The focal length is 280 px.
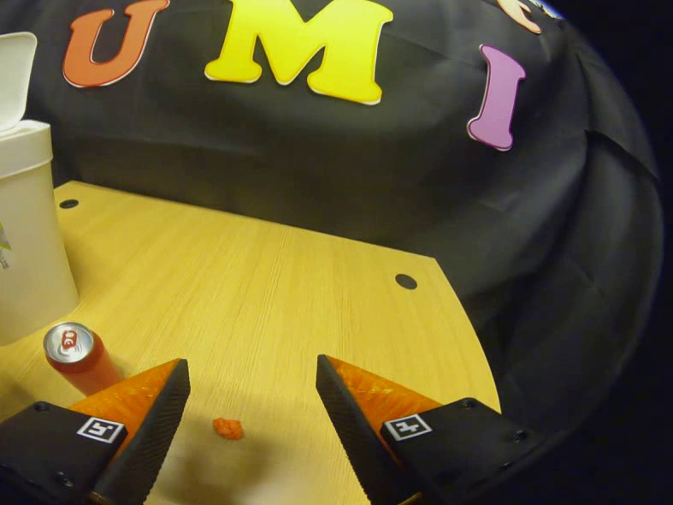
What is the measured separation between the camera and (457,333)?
48.5 cm

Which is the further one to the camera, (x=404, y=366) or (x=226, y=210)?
(x=226, y=210)

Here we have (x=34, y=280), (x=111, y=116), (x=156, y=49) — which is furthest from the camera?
(x=111, y=116)

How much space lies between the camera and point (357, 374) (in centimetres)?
12.9

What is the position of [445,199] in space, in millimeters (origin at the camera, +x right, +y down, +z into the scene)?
(275, -136, 628)

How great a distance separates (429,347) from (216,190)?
57.8cm

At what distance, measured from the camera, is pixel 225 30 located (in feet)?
1.16

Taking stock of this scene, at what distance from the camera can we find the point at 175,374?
0.11 m

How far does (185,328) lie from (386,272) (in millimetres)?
423

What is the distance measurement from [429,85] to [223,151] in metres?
0.48

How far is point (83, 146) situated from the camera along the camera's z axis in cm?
43.5

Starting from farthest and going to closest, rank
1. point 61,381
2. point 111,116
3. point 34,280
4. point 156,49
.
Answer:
point 111,116 → point 156,49 → point 34,280 → point 61,381

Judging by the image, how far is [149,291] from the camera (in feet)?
1.09

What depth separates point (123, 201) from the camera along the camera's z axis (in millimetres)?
503

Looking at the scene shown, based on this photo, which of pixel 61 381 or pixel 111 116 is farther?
pixel 111 116

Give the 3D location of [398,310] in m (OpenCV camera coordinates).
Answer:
(0.118, 0.119, 0.495)

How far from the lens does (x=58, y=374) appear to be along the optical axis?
158 millimetres

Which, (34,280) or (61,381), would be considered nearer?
(61,381)

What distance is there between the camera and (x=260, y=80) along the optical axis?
0.43 meters

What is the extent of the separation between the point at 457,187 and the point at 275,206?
1.462 feet

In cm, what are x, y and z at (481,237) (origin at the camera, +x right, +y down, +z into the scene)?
(40.8, -3.9, 69.1)

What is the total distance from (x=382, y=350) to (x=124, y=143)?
731 mm

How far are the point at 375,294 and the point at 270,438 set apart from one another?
345 mm
